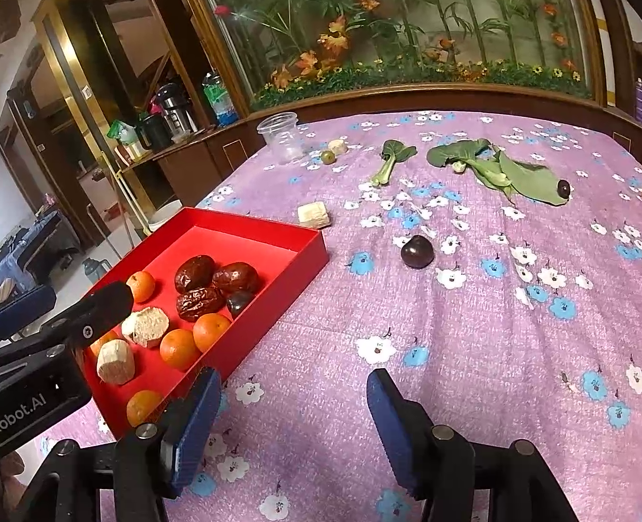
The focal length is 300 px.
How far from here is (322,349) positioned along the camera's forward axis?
0.668ft

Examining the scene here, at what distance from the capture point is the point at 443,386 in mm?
159

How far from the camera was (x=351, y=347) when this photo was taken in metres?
0.20

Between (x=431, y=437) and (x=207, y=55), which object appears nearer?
(x=431, y=437)

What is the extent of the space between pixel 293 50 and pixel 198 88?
56.9cm

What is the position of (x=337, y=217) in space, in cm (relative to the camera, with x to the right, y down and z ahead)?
(1.9, -4.9, 33.4)

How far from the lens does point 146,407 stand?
157mm

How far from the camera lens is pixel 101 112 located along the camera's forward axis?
1441mm

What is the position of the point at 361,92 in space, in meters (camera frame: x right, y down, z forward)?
(0.194, -0.750, 1.157)

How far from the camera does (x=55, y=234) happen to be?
8.905 ft

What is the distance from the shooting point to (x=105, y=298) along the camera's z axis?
0.10m

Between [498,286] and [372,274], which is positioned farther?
[372,274]

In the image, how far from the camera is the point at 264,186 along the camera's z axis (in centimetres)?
47.3

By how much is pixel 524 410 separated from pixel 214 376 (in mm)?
172

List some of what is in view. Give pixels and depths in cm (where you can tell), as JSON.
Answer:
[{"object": "dark fruit", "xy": [564, 188]}, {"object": "clear plastic cup", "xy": [280, 136]}, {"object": "small green fruit", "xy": [327, 156], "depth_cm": 46.4}, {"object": "pale chunk", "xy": [314, 213], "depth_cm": 31.3}, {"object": "dark plum", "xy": [416, 251], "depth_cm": 23.4}]

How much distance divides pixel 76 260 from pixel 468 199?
13.441 ft

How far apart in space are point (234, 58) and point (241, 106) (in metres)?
0.28

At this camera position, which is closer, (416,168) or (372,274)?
(372,274)
